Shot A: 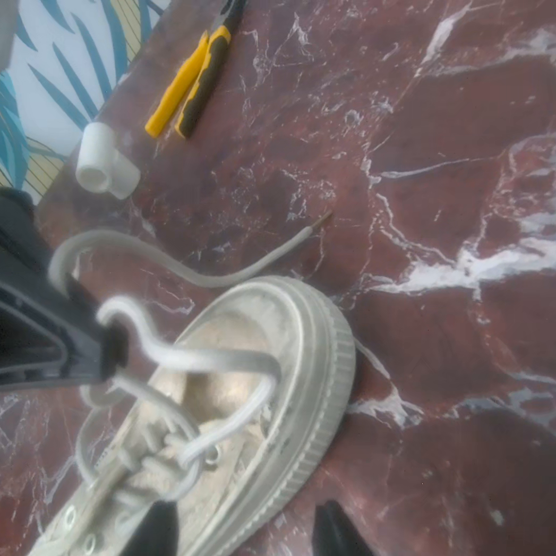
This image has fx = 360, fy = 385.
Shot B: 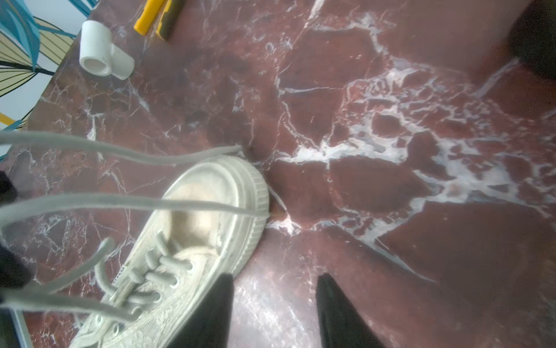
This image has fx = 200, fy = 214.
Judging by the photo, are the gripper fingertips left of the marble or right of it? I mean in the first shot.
Left.
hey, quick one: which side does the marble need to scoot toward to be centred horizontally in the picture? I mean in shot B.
Left.
